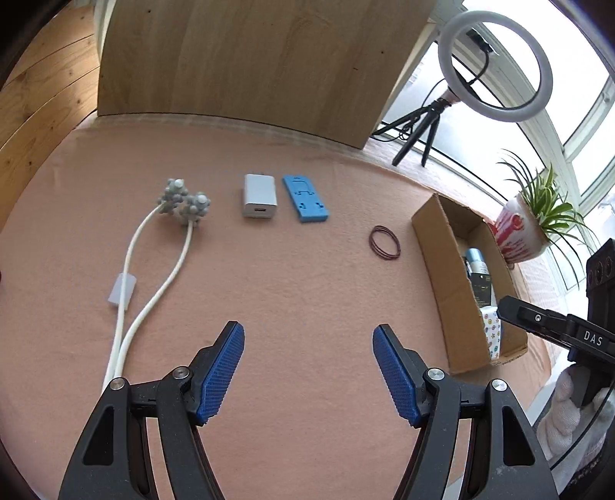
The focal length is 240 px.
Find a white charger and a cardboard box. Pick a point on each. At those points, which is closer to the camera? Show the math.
White charger: at (259, 198), depth ≈ 23.5 cm
Cardboard box: at (447, 226), depth ≈ 27.1 cm
Depths: 23.5 < 27.1
Closer: white charger
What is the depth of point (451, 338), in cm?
24.1
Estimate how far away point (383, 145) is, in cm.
48.6
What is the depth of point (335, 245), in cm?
26.7
